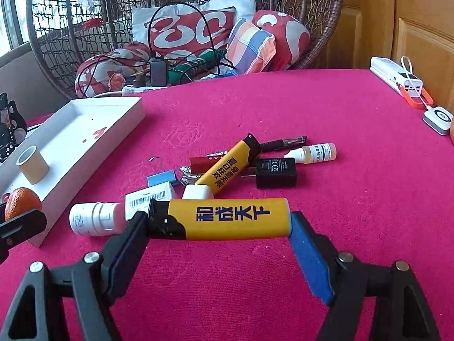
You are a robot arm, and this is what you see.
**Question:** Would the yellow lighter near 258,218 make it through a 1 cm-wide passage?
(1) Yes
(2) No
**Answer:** (2)

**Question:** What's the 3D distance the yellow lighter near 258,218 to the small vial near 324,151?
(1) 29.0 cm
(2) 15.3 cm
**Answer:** (2)

